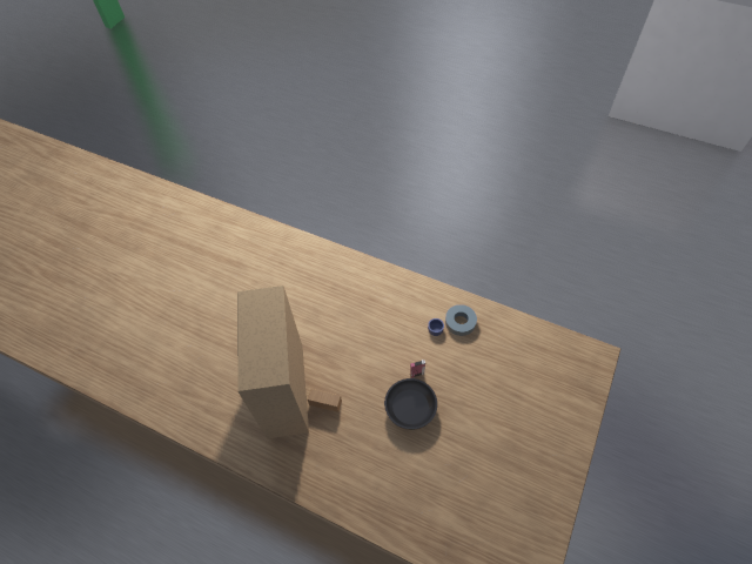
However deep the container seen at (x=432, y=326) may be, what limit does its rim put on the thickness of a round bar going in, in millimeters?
30
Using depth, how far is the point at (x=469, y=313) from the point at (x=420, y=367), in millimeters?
183
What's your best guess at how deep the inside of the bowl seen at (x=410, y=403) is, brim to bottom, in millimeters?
20
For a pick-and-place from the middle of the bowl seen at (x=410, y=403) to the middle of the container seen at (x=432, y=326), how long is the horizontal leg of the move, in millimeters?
191
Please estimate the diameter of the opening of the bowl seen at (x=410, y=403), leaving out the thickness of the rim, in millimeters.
99
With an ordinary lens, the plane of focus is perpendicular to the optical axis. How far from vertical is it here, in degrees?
57
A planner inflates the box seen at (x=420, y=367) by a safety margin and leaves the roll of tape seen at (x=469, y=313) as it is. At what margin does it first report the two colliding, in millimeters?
112
